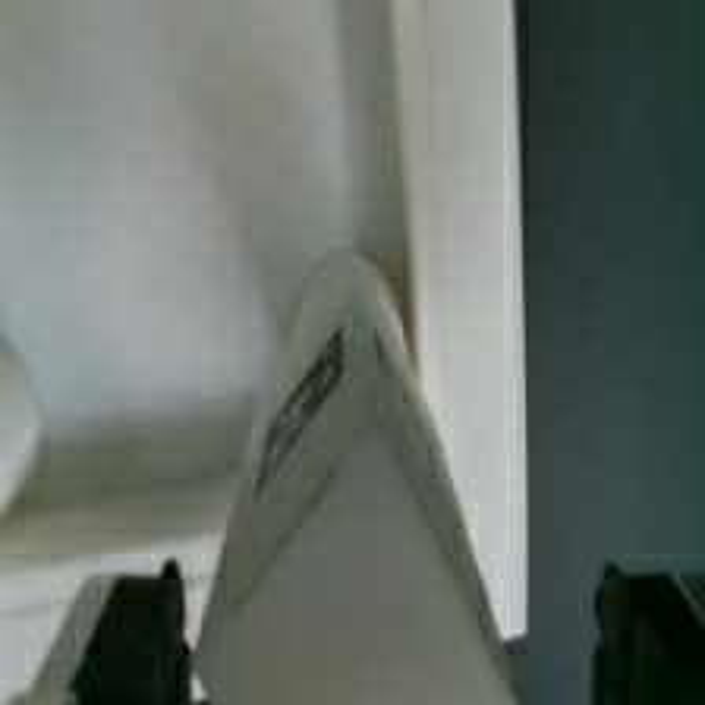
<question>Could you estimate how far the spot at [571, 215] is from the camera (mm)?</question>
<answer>The camera is 153mm from the spot at [571, 215].</answer>
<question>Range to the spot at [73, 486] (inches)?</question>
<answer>Estimated at 6.2in.</answer>
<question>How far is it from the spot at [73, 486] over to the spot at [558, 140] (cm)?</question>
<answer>Approximately 16.1cm.</answer>
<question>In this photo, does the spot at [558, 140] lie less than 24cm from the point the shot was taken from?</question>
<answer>yes</answer>
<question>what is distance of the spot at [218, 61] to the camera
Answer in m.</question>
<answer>0.141m from the camera.</answer>
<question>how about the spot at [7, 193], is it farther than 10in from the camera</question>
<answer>no</answer>
